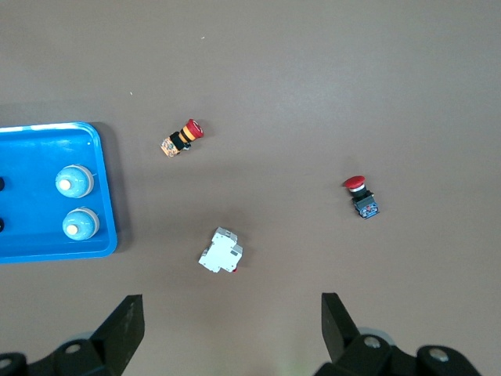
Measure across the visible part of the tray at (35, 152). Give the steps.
Actual span ~ 26.5 cm
Edges: (50, 124), (59, 260)
Span in the image = sqrt((59 - 50)**2 + (260 - 124)**2) = 136 px
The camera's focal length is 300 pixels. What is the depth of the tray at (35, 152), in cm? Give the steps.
Distance from the camera = focal length * actual span / span in the image = 300 * 26.5 / 136 = 58.5 cm
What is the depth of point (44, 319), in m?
0.67
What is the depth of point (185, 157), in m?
0.59
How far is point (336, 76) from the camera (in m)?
0.55
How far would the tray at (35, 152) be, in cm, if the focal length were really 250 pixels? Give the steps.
Distance from the camera = focal length * actual span / span in the image = 250 * 26.5 / 136 = 48.7 cm
